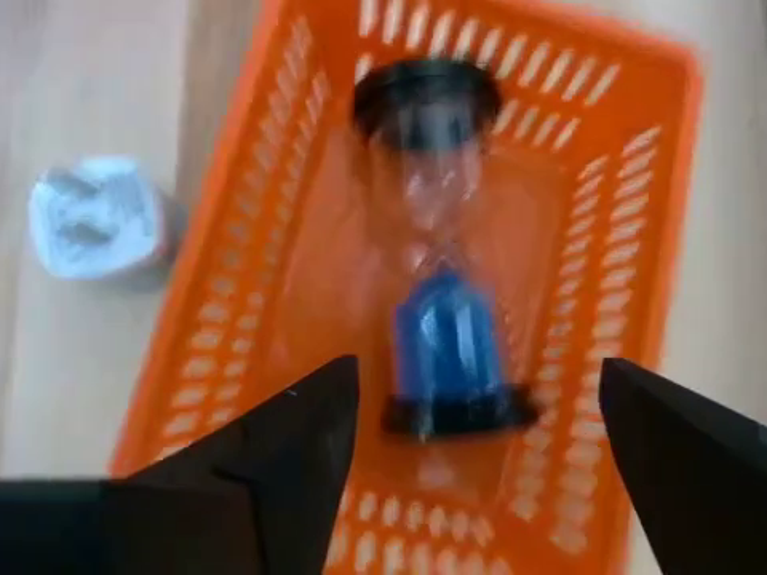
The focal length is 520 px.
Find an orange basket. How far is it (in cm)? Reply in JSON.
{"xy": [600, 85], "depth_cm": 14.9}
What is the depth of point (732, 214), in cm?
19.8
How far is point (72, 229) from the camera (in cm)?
13.0
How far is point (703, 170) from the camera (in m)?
0.20
